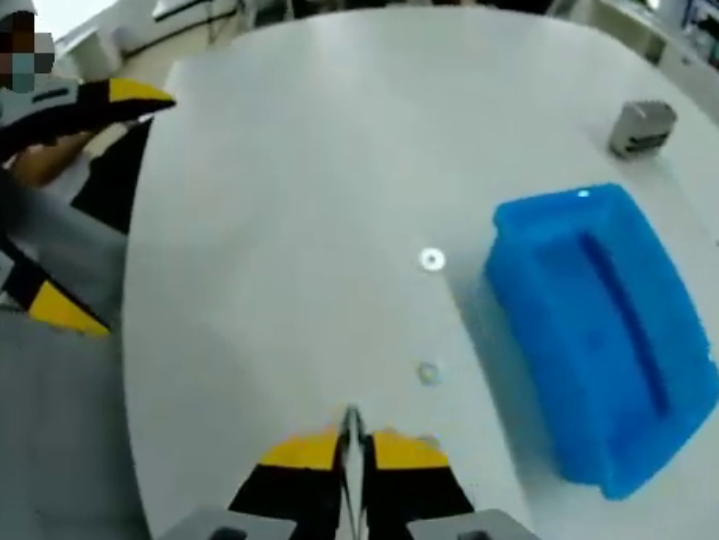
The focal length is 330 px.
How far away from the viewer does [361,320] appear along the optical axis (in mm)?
195

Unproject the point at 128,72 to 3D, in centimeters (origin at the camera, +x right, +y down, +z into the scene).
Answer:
(-251.9, -217.4, 245.5)

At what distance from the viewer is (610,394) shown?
15.7 centimetres

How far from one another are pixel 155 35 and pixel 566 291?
470.3 centimetres

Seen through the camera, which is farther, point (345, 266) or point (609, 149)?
point (609, 149)

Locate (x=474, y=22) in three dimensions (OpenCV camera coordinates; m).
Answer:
(0.226, -0.476, 0.474)

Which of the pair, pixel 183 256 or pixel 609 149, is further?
pixel 609 149

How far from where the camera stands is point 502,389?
0.17 metres

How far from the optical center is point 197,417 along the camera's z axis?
166 mm

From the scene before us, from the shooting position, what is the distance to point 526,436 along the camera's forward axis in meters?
0.15

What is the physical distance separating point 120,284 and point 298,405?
0.619 feet

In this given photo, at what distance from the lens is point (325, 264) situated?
215mm

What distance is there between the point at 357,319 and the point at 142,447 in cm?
16.6

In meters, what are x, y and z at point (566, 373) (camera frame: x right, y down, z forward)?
(0.102, 0.051, 0.133)

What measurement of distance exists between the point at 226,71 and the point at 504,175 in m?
0.40

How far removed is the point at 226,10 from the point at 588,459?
431.4cm

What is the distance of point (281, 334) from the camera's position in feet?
0.63

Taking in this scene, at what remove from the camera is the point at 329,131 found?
0.29 metres

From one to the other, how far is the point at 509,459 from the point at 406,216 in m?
0.17

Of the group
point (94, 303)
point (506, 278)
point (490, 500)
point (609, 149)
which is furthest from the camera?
point (609, 149)

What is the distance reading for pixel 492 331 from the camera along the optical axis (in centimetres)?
18.7

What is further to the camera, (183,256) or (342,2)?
(342,2)

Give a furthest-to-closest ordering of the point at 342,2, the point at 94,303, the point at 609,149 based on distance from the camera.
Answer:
the point at 342,2
the point at 609,149
the point at 94,303
